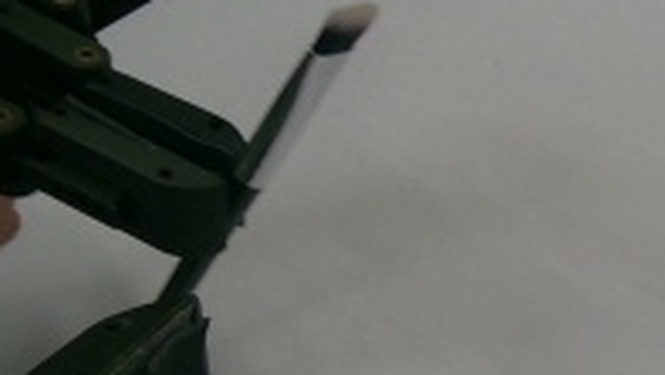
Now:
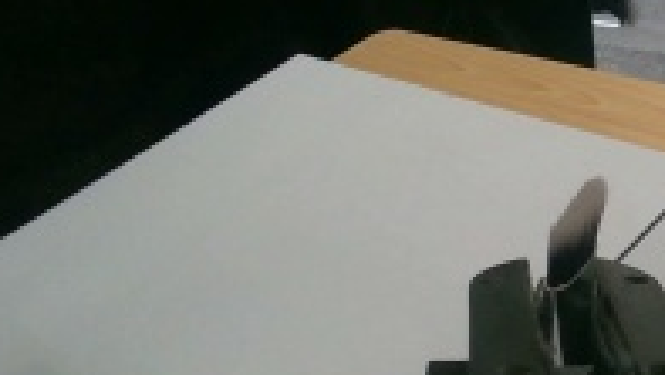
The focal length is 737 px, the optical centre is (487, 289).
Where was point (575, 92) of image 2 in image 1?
out of view
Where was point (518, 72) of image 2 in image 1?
out of view
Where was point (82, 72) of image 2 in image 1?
out of view
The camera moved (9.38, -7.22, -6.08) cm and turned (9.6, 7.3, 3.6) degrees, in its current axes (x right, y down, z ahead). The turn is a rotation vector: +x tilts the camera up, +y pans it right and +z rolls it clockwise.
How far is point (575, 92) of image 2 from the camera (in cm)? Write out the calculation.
In image 1: out of view, so can't triangulate
Depth ≈ 55.7 cm
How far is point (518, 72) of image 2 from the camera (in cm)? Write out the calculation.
In image 1: out of view, so can't triangulate
Depth ≈ 60.1 cm
